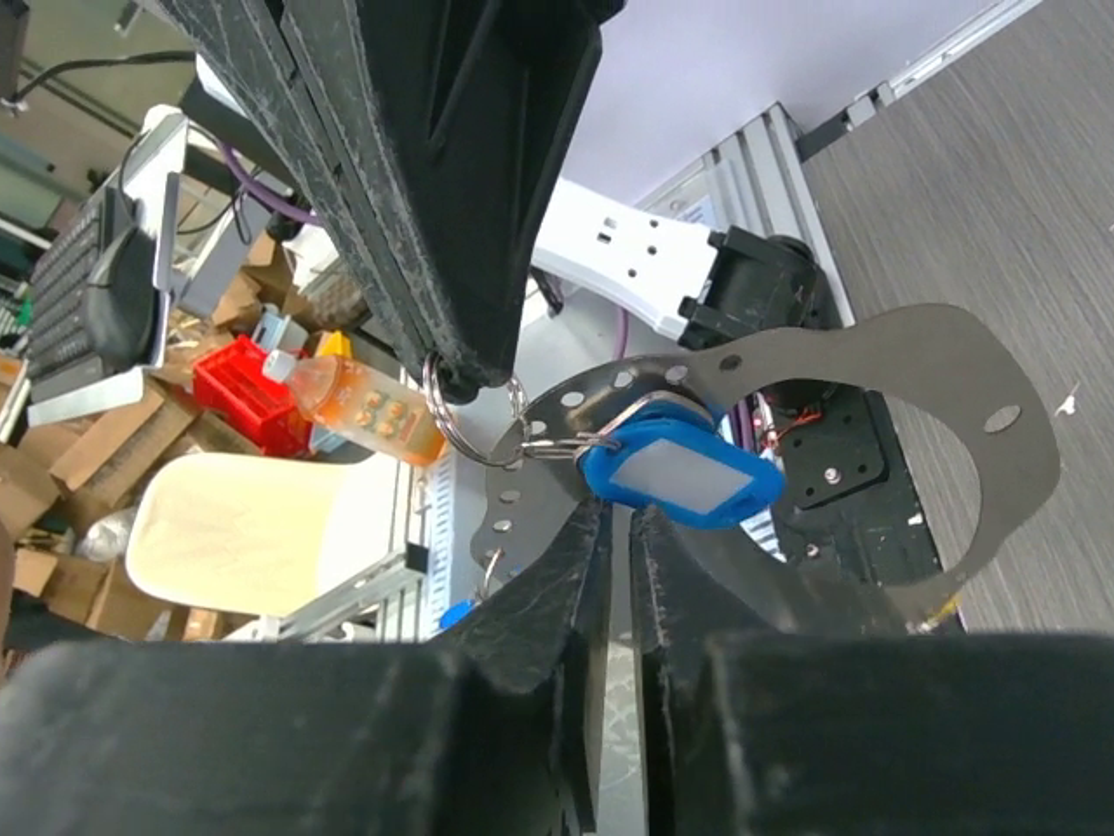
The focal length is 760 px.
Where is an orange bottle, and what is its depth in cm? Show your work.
Position in the image: (352, 399)
Edge pixels: (269, 357), (443, 445)
Apparent size = sqrt((443 - 269)^2 + (445 - 357)^2) = 195 px
True size ≈ 19.8 cm
Distance from the camera = focal length * true size / apparent size = 760 * 19.8 / 195 = 77.2 cm
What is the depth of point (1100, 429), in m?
0.420
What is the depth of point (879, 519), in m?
0.485
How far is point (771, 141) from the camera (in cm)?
70.2
